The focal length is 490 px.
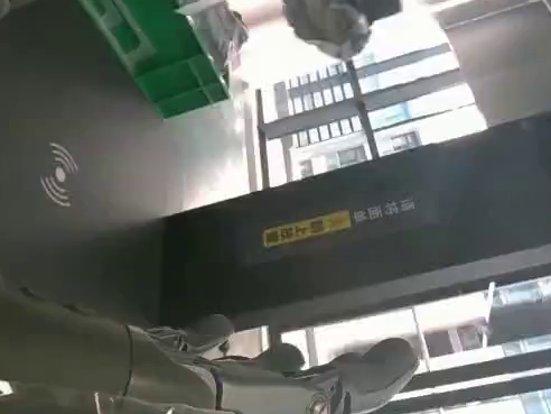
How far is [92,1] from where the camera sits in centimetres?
45.9

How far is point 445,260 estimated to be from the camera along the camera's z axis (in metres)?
0.383

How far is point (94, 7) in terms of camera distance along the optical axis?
18.19 inches

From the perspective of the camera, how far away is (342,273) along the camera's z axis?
40.1 centimetres
